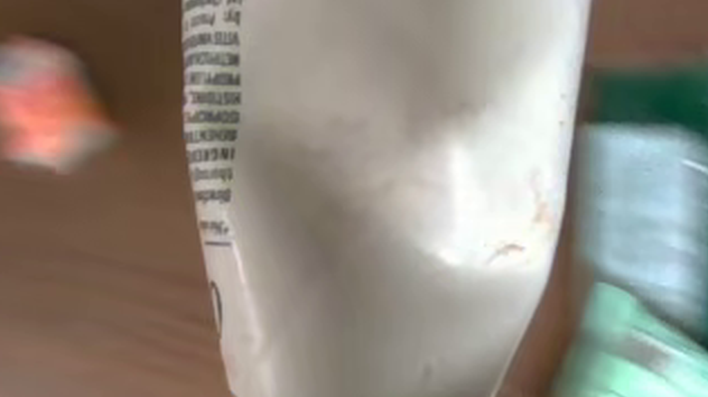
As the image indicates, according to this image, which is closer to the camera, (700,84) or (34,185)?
(700,84)

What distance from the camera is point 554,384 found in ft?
1.199

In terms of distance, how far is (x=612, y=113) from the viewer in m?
0.396

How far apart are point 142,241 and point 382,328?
40.0cm

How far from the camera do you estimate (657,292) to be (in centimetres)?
35.8

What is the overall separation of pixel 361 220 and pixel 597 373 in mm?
291

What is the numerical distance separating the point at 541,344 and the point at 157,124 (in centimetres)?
27.0

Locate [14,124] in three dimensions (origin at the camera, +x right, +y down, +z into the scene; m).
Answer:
(-0.218, -0.047, 0.461)

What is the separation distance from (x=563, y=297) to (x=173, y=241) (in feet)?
0.748

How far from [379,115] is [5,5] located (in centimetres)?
54.4

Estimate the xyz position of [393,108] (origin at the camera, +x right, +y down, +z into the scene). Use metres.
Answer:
(0.004, -0.009, 0.071)

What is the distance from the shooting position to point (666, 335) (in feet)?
1.074

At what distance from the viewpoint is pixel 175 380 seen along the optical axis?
0.414 meters

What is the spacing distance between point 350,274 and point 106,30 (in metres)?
0.480

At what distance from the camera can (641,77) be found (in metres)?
0.400

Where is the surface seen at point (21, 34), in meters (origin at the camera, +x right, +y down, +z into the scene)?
(-0.239, -0.118, 0.518)

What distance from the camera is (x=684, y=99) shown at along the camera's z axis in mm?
389

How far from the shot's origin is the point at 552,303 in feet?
1.238

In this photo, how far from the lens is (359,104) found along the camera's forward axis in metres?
0.071
